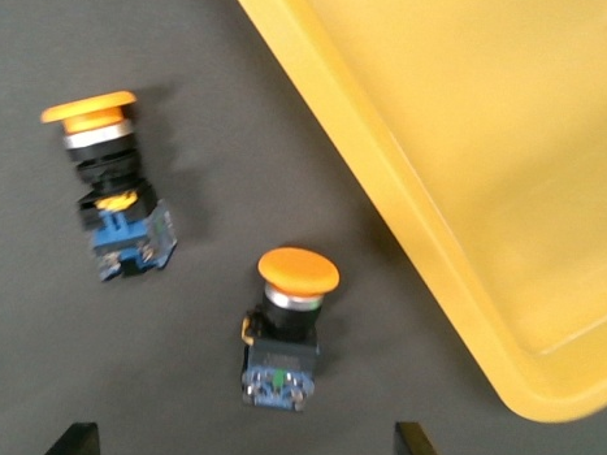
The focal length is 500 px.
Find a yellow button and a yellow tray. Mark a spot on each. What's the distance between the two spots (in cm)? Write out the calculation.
Yellow button: at (297, 271), depth ≈ 23.7 cm
Yellow tray: at (495, 89), depth ≈ 23.0 cm
Difference across the image ≈ 12.4 cm
Depth difference = 23.7 - 23.0 = 0.7 cm
Distance = √(difference across the image² + depth difference²) = √(12.4² + 0.7²) = 12.4 cm
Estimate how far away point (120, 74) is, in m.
0.228
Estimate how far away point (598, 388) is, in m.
0.256
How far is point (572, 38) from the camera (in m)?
0.223
